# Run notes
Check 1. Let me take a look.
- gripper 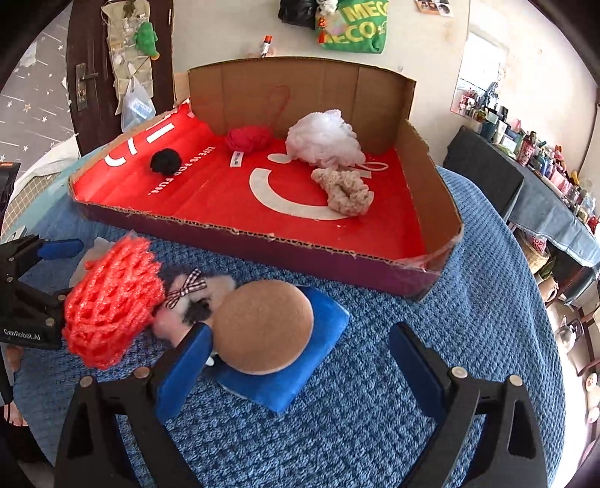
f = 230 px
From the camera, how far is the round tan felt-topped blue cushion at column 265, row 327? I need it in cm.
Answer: 10.9 cm
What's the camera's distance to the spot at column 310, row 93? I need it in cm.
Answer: 26.7 cm
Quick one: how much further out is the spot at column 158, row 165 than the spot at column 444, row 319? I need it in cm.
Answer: 7.9 cm
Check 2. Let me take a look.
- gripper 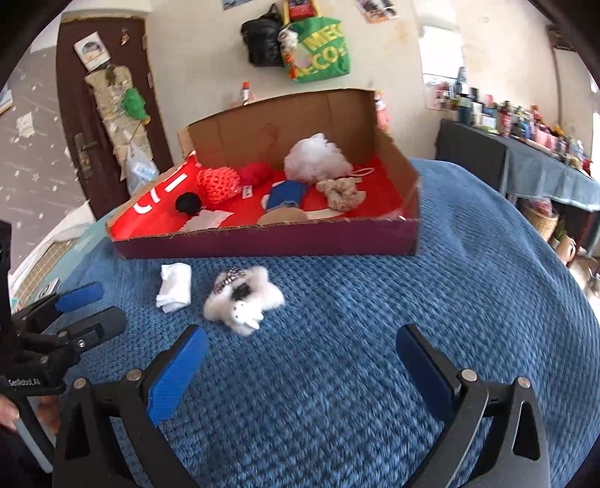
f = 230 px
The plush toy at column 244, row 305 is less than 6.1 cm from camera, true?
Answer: No
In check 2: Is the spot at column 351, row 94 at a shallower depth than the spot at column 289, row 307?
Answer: No
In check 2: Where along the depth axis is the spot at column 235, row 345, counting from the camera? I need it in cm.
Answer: 14.3 cm
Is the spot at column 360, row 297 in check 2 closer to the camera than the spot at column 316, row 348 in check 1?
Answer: No
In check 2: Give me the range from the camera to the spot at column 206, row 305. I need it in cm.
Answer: 16.3 cm
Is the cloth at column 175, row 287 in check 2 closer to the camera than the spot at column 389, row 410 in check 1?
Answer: No
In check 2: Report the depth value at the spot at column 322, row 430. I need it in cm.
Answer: 9.3 cm
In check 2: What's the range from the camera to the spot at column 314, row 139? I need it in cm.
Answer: 29.3 cm
